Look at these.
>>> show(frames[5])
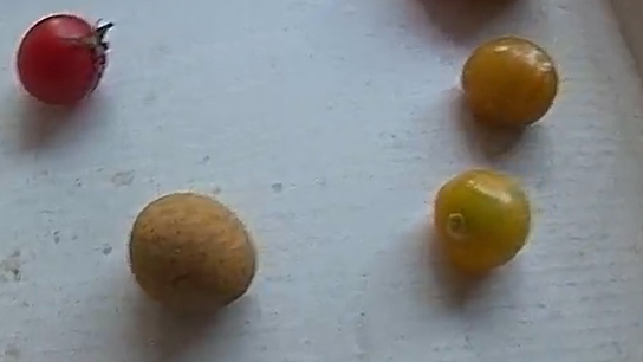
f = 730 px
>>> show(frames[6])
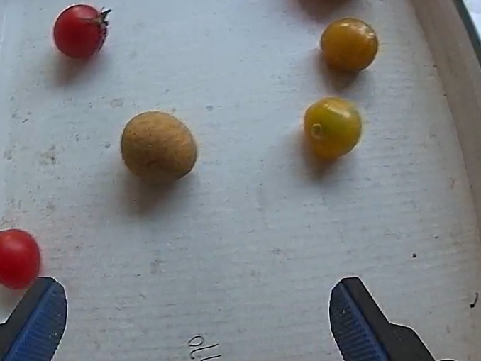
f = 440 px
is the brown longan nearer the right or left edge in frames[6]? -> Left
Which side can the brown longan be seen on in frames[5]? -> Left
